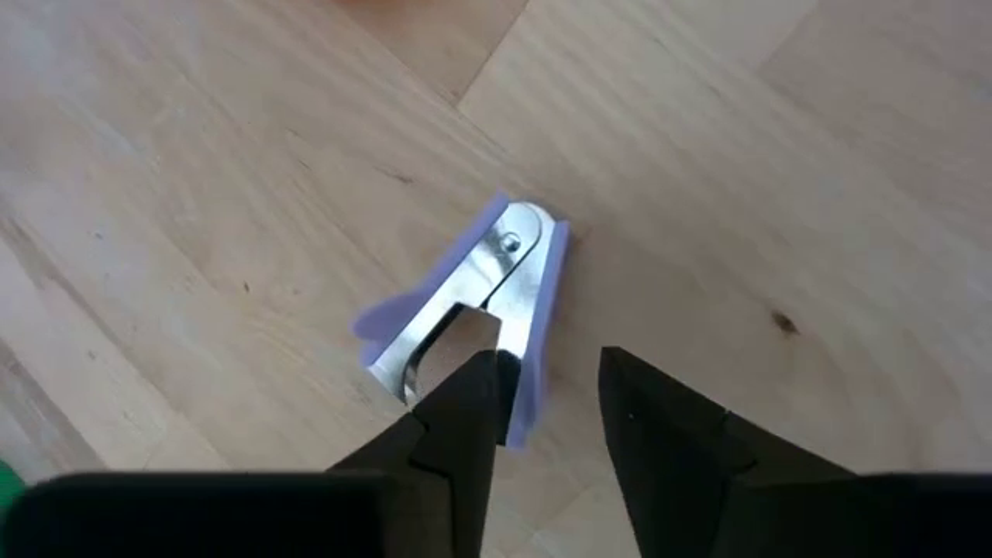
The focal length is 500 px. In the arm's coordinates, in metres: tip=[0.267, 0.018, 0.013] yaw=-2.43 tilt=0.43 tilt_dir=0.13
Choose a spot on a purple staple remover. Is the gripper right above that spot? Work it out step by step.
Purple staple remover: at (464, 303)
Going straight down, the gripper lands at: (545, 366)
Error right in the picture: about -0.019 m
Error up in the picture: about 0.014 m
Picture right, in the arm's axes = (cos(yaw), sin(yaw)) = (cos(-2.43), sin(-2.43)) = (-0.757, -0.653)
Picture up, in the arm's axes = (-sin(yaw), cos(yaw)) = (0.653, -0.757)
Move = error right * picture right + error up * picture up = -0.019 * (-0.757, -0.653) + 0.014 * (0.653, -0.757) = (0.024, 0.002) m
New position = tip + move = (0.267, 0.018) + (0.024, 0.002) = (0.291, 0.020) m
Distance to move = sqrt(0.024^2 + 0.002^2) = 0.024 m
Lined up (within 0.02 m)? 0.024 >= 0.02, so no
